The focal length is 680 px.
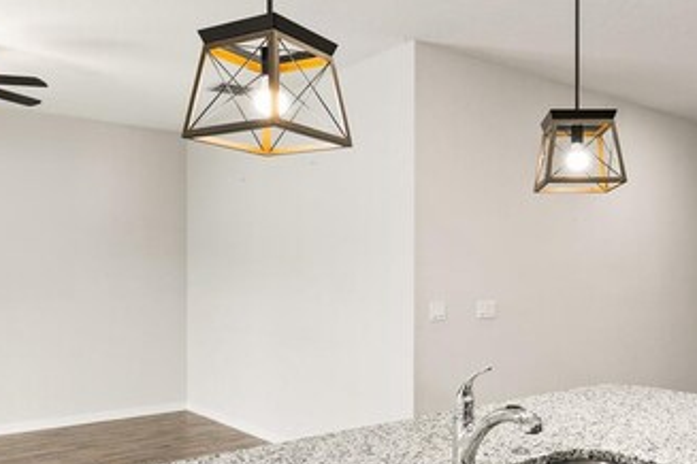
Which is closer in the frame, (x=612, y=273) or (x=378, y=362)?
(x=378, y=362)

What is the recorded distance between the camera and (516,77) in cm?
478

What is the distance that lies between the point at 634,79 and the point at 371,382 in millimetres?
2930

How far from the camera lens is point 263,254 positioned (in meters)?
6.07

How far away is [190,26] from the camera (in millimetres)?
4339

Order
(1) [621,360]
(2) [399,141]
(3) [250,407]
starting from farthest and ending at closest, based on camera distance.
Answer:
(3) [250,407], (1) [621,360], (2) [399,141]

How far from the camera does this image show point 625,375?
5.28m

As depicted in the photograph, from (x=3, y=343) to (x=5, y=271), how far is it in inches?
26.0

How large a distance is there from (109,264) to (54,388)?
1285 millimetres

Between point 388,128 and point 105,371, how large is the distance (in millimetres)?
4254

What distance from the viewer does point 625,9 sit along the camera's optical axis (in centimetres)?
365

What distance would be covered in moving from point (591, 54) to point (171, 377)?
535 cm

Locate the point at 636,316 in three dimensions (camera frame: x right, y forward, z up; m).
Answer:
(2.43, 5.41, -0.71)

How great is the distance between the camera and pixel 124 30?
14.7 feet

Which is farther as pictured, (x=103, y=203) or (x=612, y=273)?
(x=103, y=203)

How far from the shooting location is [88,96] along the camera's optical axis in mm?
6218

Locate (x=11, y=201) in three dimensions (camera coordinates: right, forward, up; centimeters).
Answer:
(-299, 677, 24)

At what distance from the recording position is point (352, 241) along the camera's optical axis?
190 inches

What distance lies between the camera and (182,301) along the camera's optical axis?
7.58 m

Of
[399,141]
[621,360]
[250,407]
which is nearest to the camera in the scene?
[399,141]

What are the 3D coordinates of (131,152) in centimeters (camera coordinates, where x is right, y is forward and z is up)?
(-212, 735, 76)

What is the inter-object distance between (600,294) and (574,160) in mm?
3377

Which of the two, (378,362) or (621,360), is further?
(621,360)
